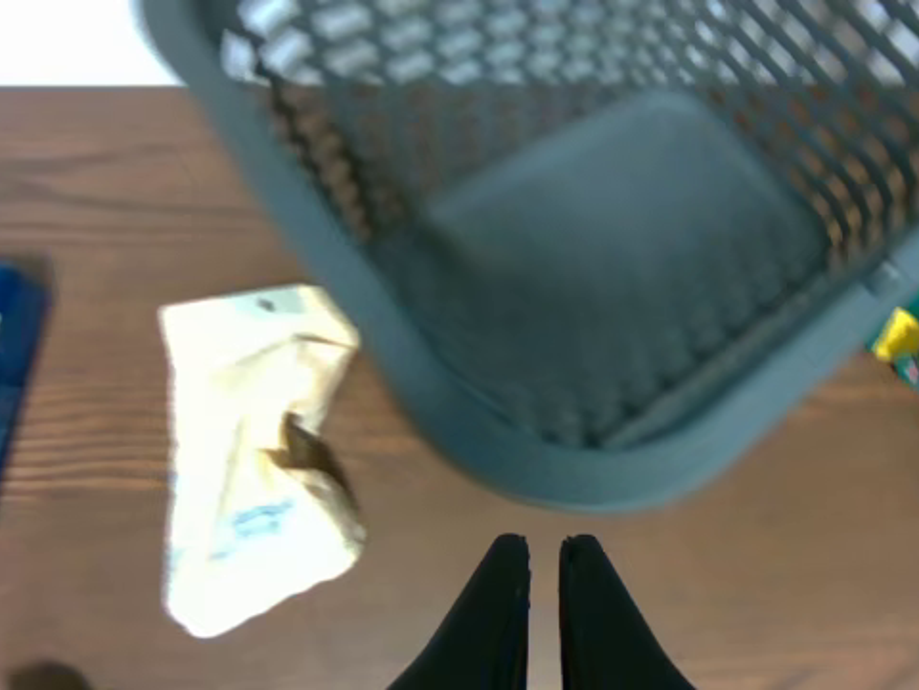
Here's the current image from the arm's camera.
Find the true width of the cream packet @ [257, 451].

4.4 inches

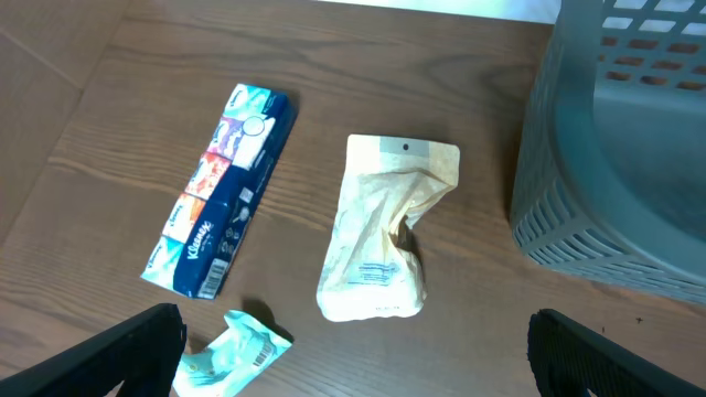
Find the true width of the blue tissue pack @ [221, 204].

3.3 inches

